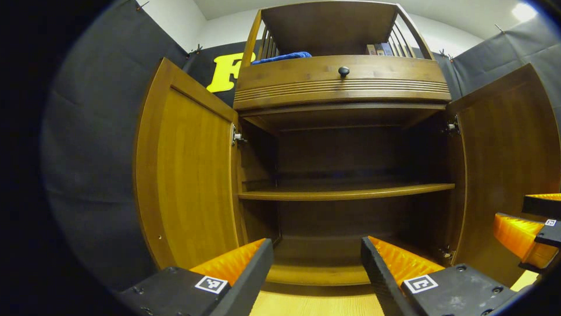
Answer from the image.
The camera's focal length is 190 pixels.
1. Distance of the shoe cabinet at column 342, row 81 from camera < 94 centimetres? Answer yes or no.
yes
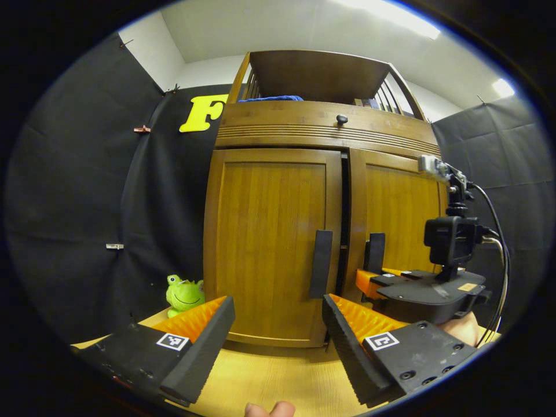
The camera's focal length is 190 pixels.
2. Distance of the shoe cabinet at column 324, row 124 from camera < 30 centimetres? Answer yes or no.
no
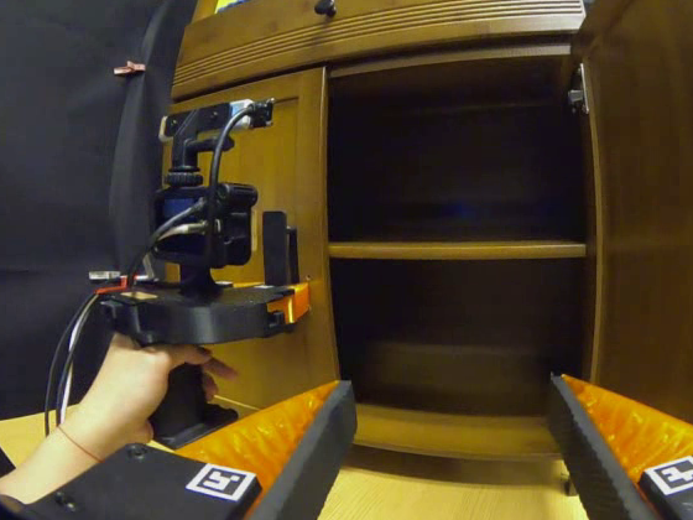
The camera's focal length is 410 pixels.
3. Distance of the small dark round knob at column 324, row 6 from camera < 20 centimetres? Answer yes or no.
no
